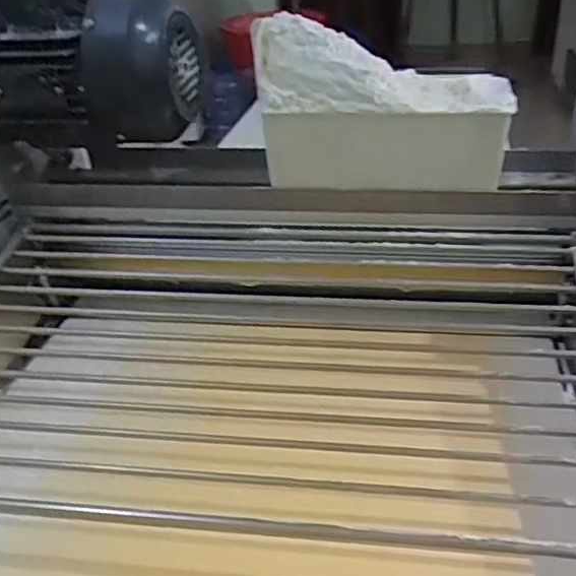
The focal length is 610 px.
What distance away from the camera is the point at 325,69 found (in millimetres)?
619

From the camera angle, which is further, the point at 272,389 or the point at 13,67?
the point at 13,67

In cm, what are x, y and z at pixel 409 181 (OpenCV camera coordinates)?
(13.1, -11.3, 65.1)

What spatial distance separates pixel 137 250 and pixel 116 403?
0.687 ft

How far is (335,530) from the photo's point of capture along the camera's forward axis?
17.42 inches

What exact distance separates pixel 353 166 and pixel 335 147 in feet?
0.09

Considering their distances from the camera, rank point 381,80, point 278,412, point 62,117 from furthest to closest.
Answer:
point 62,117 > point 381,80 > point 278,412

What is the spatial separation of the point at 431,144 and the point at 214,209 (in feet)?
0.84

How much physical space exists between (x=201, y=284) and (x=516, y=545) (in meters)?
0.41

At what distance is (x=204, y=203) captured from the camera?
2.386 feet

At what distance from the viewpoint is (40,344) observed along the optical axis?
0.63m

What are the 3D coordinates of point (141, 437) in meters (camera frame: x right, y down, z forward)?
(-0.125, 0.130, 0.542)

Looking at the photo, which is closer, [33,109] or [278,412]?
[278,412]

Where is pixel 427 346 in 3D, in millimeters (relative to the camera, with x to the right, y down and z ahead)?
(128, 54, 550)

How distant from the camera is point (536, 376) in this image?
51.2 centimetres

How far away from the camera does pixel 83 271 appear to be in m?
0.71

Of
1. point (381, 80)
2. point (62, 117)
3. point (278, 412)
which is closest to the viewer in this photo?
point (278, 412)

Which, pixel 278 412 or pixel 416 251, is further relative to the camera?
pixel 416 251

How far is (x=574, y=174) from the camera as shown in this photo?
27.96 inches

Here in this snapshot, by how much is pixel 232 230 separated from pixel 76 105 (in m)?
0.20

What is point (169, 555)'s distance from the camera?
516 mm

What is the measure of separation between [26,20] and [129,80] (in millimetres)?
114

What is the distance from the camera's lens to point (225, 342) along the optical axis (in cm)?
59.4
